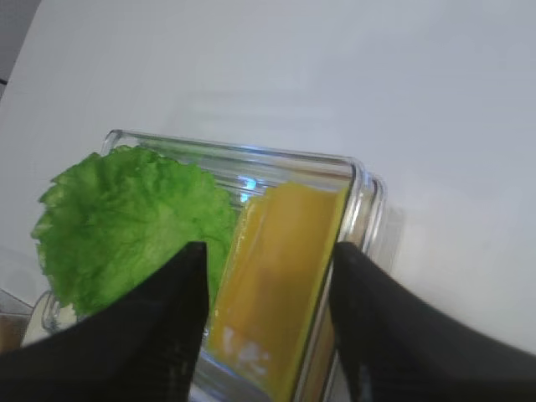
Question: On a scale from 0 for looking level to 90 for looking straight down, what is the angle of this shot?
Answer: 51°.

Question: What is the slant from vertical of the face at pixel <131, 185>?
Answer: 24°.

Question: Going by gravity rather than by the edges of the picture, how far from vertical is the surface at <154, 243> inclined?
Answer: 81°.

